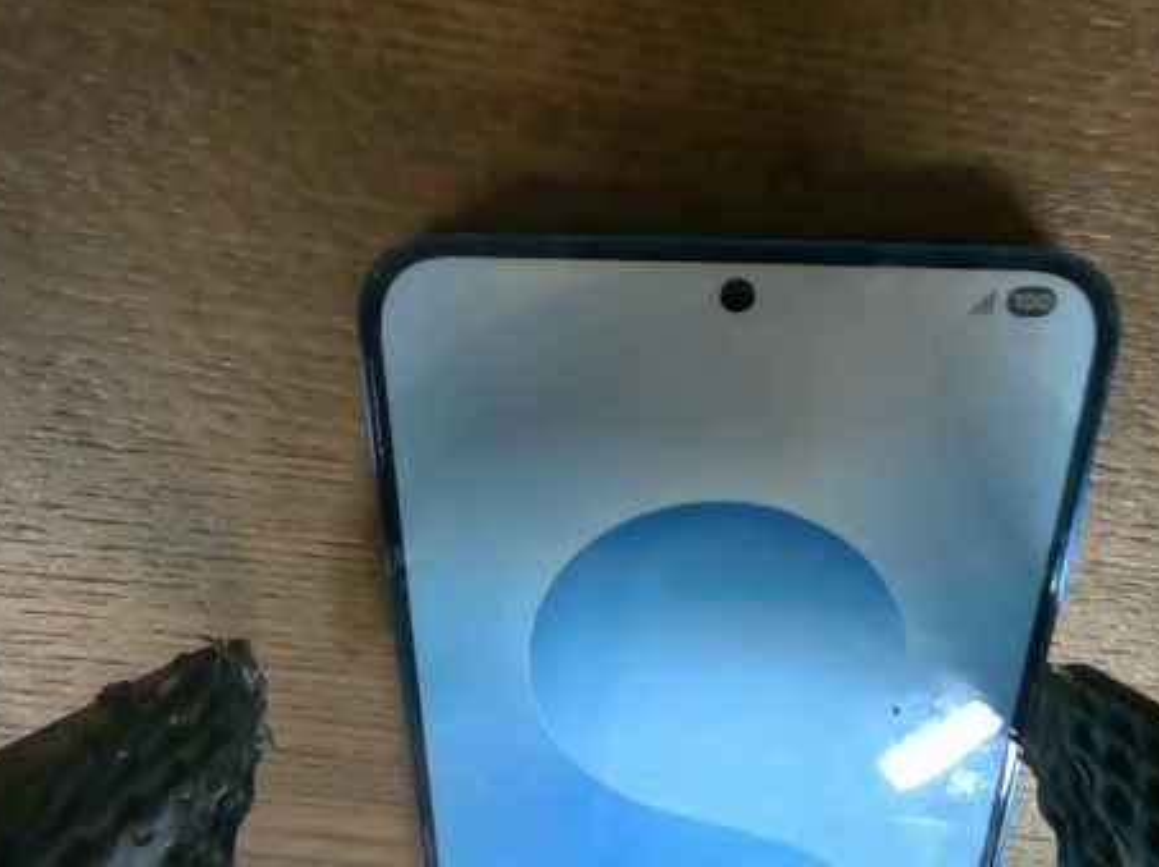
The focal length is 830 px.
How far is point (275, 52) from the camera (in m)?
0.083
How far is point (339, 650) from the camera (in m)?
0.108
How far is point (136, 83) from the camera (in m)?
0.084
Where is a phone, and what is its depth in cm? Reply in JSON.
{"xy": [730, 443], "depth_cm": 8.8}
